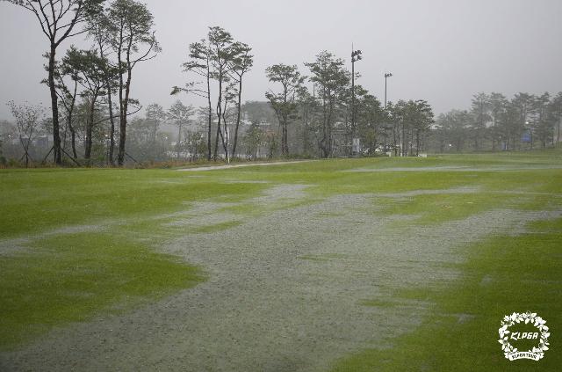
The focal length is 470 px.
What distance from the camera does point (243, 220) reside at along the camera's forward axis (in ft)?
37.0

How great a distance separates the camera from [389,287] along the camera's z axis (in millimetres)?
6465

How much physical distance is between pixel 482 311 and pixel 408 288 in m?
1.09

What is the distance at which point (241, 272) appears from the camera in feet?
23.7

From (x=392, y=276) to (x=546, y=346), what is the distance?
8.16ft

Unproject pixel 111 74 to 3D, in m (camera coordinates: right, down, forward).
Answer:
(-14.81, -9.77, 41.44)

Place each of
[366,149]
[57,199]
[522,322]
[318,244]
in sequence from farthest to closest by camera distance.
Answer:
1. [366,149]
2. [57,199]
3. [318,244]
4. [522,322]

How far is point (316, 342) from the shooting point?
4.84 metres

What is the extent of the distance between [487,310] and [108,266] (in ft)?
17.7

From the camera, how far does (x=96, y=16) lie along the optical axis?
39.7 m

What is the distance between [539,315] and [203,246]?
18.2 ft

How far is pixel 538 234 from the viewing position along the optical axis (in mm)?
9281

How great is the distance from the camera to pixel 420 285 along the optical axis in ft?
21.4

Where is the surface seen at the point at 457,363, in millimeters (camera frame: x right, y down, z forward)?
(1628, 1632, 4352)

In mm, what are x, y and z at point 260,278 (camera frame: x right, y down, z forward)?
(-303, 1353, 6938)

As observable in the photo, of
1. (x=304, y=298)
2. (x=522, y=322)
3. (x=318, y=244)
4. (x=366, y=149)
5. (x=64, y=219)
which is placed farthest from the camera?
(x=366, y=149)

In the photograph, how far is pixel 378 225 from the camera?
10594 millimetres

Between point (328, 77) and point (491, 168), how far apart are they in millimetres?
41270

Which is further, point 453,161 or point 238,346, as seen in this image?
point 453,161

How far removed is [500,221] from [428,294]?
5.47m

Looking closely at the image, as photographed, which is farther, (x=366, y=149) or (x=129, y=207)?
(x=366, y=149)

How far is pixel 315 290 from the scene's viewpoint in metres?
6.39

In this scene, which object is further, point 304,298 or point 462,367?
point 304,298
